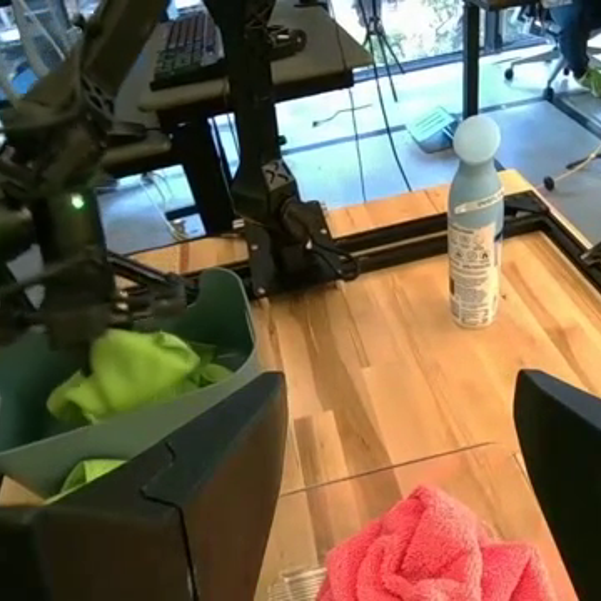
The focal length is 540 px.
What advance is still needed to bring the fingertips level with the pink towel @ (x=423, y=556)? [mm] Number only. Answer: 198
State whether the pink towel appears left or right of the gripper. Answer: right
Please report the up or down distance, in the wrist camera image, between the gripper's pointing line and the pink towel. [mm] Number only. Positive means up. Answer: -249
